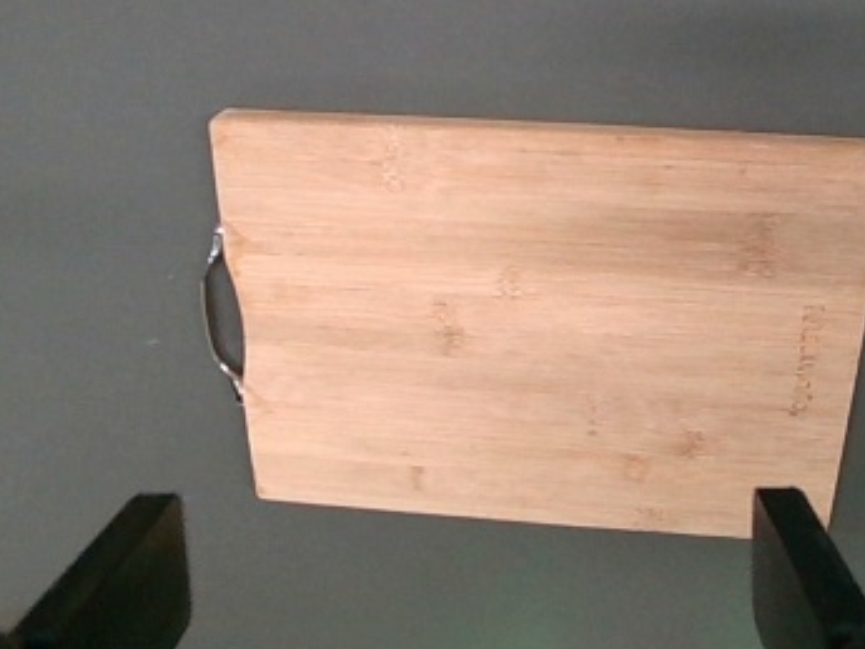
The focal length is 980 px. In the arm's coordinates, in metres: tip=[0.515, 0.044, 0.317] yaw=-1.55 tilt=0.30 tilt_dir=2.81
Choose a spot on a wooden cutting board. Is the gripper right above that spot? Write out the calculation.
Wooden cutting board: pixel (522, 324)
Going straight down, the gripper lands at: (582, 70)
Gap right in the image ≈ -0.031 m
Gap up in the image ≈ -0.132 m
Image right, in the arm's axes = (cos(yaw), sin(yaw)) = (cos(-1.55), sin(-1.55)) = (0.021, -1.000)
Image up, in the arm's axes = (-sin(yaw), cos(yaw)) = (1.000, 0.021)
Move = gap right × image right + gap up × image up = -0.031 × (0.021, -1.000) + (-0.132) × (1.000, 0.021) = (-0.133, 0.028) m
New position = tip + move = (0.515, 0.044) + (-0.133, 0.028) = (0.382, 0.072) m
Length of the move = √((-0.133)² + 0.028²) = 0.136 m
Lined up (within 0.02 m)? 0.136 ≥ 0.02, so no
